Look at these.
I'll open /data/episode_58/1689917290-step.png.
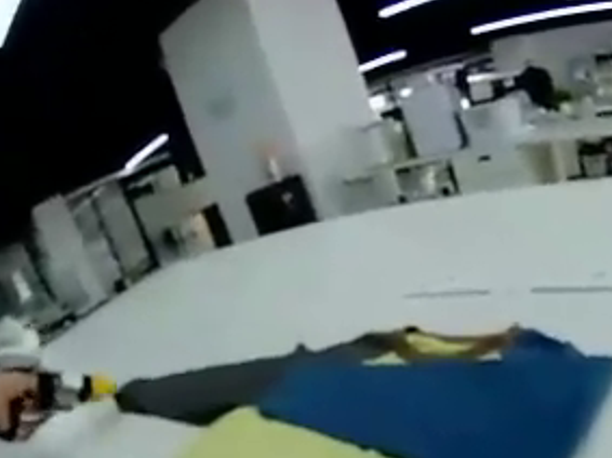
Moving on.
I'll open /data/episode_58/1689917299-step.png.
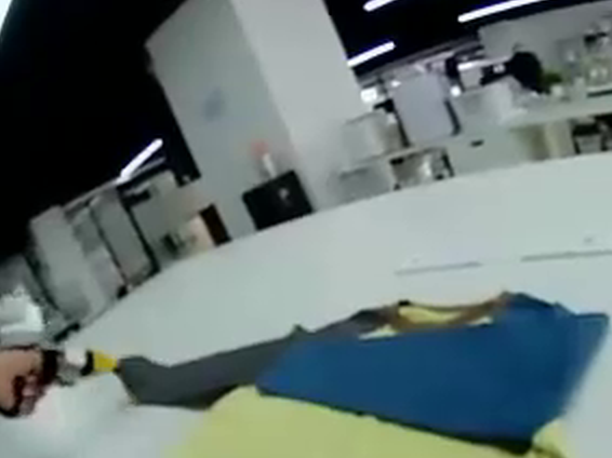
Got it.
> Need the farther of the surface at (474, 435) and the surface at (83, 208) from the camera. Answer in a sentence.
The surface at (83, 208) is further away.
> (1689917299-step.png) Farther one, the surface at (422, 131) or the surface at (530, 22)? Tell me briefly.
Probably the surface at (530, 22).
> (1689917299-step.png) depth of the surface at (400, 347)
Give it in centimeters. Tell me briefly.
Roughly 38.7 centimeters from the viewpoint.
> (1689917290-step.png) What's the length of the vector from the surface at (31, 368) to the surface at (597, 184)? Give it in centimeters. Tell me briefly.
About 106.7 centimeters.
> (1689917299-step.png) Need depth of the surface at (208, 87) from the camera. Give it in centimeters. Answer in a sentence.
The depth is 323.1 centimeters.
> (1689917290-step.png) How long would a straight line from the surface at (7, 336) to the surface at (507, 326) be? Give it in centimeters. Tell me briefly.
roughly 63.0 centimeters
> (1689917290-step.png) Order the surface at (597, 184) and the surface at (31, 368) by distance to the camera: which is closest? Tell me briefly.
The surface at (31, 368), I think.
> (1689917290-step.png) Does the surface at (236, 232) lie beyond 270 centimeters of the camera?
yes
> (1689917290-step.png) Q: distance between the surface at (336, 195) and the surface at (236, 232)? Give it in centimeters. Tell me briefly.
Close to 90.9 centimeters.
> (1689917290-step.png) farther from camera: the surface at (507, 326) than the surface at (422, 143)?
no
